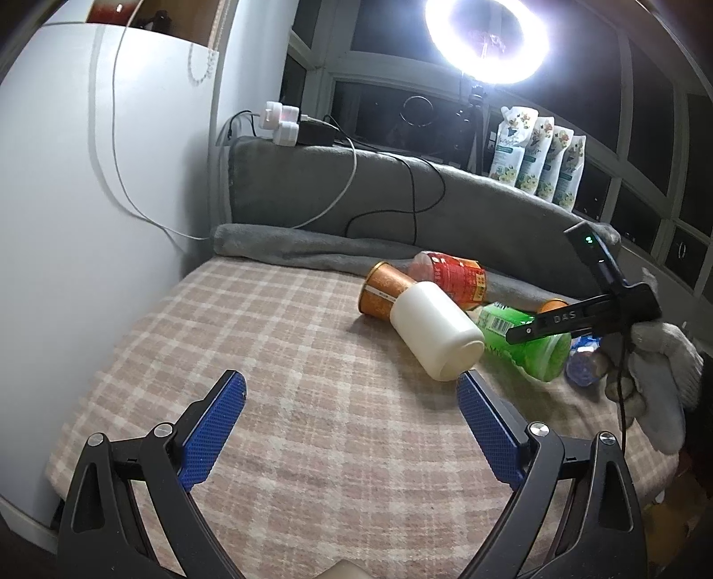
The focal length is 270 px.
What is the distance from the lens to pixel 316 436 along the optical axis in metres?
0.199

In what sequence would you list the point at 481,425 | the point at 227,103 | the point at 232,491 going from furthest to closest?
the point at 227,103
the point at 232,491
the point at 481,425

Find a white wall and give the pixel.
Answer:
[89, 223]

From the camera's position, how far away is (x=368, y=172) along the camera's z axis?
0.403 meters

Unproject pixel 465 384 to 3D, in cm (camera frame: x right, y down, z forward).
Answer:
(4.6, 3.6, 10.1)

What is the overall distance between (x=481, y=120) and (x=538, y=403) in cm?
49.5

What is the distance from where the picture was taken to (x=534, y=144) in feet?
1.538

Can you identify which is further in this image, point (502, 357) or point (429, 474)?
point (502, 357)

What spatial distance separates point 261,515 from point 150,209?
402 millimetres

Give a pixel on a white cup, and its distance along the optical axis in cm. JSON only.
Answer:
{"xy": [435, 334], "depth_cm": 25.1}

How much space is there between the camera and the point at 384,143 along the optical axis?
3.473 feet

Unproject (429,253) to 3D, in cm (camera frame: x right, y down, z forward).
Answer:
(10.4, -5.7, 35.5)

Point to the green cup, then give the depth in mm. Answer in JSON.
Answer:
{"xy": [524, 341], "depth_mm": 245}

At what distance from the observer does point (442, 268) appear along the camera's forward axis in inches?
13.21

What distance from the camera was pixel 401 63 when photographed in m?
0.808

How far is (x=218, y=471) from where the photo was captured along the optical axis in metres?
0.153

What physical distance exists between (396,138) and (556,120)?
31.71 inches

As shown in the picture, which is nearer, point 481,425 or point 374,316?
point 481,425

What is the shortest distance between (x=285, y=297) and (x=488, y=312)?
26.1 cm

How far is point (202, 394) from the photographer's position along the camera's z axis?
0.685 feet
